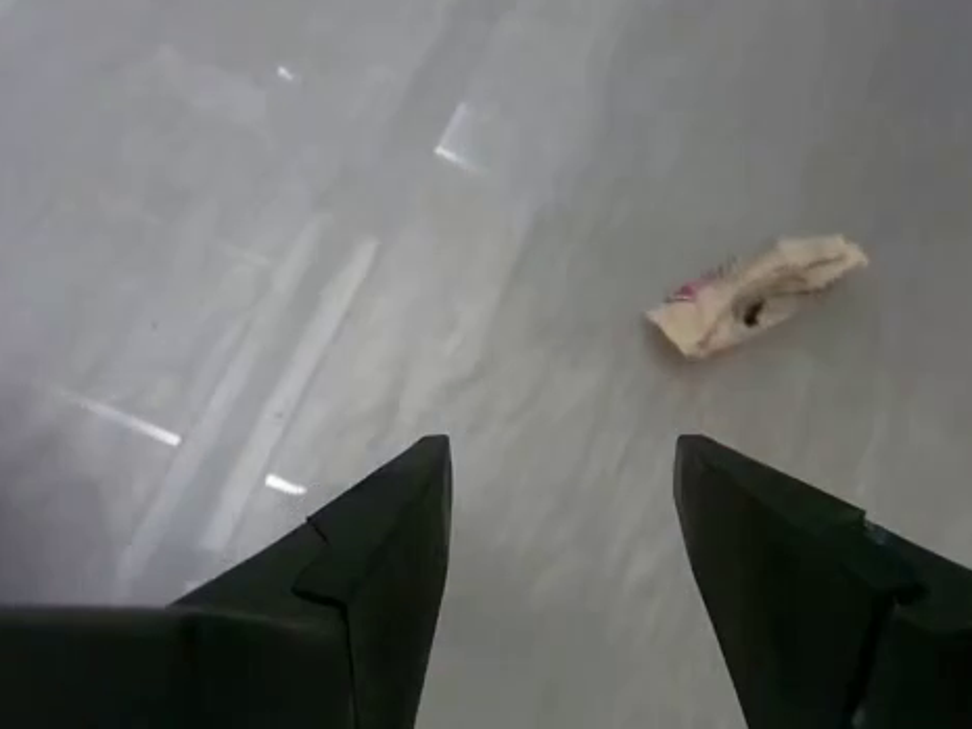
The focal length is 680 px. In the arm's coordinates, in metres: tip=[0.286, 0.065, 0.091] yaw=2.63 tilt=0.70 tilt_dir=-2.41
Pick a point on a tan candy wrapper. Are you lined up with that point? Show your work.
Tan candy wrapper: pixel (747, 297)
Where the gripper would land if lowered straight down: (457, 520)
Offset right in the picture: about 0.091 m
Offset up in the picture: about 0.071 m
Picture right, in the arm's axes = (cos(yaw), sin(yaw)) = (cos(2.63), sin(2.63)) = (-0.872, 0.490)
Picture up, in the arm's axes = (-sin(yaw), cos(yaw)) = (-0.490, -0.872)
Move = offset right * picture right + offset up * picture up = 0.091 * (-0.872, 0.490) + 0.071 * (-0.490, -0.872) = (-0.114, -0.017) m
New position = tip + move = (0.286, 0.065) + (-0.114, -0.017) = (0.172, 0.048) m
Length of the move = sqrt((-0.114)^2 + (-0.017)^2) = 0.115 m
Lined up (within 0.02 m)? 0.115 >= 0.02, so no
